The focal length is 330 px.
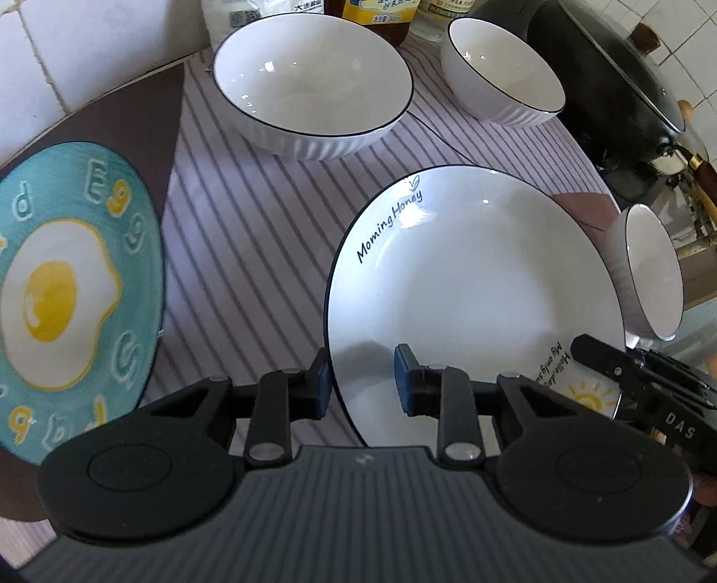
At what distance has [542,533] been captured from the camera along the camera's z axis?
3.6cm

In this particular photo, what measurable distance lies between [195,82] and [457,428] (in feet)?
0.959

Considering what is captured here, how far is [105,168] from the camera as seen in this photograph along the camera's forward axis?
6.48 inches

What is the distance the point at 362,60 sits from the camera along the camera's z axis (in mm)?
214

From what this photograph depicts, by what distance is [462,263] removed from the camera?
0.627ft

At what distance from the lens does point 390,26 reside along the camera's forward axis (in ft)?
0.817

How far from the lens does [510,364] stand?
0.184m

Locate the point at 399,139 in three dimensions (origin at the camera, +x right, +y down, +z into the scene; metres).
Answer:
(0.028, -0.115, 0.248)

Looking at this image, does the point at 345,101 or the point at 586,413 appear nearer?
the point at 586,413

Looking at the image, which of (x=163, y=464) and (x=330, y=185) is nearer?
(x=163, y=464)

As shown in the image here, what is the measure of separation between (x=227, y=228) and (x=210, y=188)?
3.2 cm

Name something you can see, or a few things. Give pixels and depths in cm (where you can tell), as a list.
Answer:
- large ribbed bowl (314, 85): 22.9 cm
- striped mat (250, 250): 19.0 cm
- white plate (474, 287): 19.1 cm
- black pot (618, 90)
- smaller ribbed bowl (501, 76)
- teal egg plate (71, 292)

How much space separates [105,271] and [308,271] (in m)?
0.132

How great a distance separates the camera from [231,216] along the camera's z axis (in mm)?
193

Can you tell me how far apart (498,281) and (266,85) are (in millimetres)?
219

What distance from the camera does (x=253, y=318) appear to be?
18.1 cm

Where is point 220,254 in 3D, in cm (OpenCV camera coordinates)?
(-8.6, -1.7, 18.5)

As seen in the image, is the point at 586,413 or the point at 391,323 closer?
the point at 586,413
